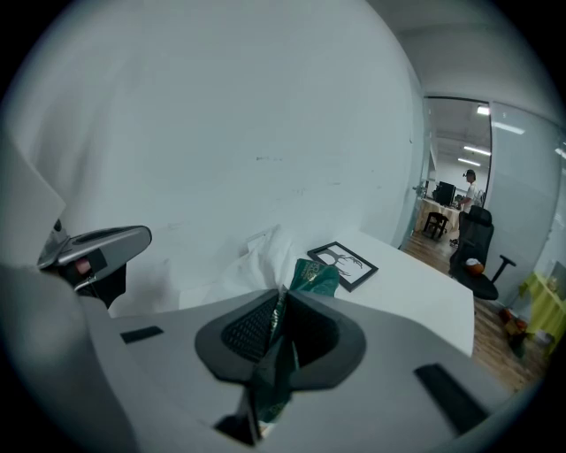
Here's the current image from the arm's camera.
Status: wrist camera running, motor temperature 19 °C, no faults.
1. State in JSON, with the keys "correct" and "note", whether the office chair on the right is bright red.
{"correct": false, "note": "The office chair is black, not bright red."}
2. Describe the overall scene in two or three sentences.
A gripper with black fingers reaches over a white table against a plain, lightly marked white wall, with a dark green packet with white material sticking out and a black-framed picture on the table. To the right, a black office chair stands on a wood-look floor near a glass partition. Through the doorway behind it, a person is standing in another room with ceiling lights.
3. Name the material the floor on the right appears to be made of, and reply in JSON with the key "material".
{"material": "wood or wood-look planks"}
4. distance from camera to point (401, 268)? Reply in plain English.
Depth: 0.376 m.
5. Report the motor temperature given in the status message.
The motor temperature is 19 °C.
6. Looking at this photo, what's the depth of point (214, 180)? Reply in plain English.
Depth: 0.252 m.
7. Estimate how far from the lens the dark green tissue packet at (314, 275) is. Reply in plain English.
The depth is 0.110 m.
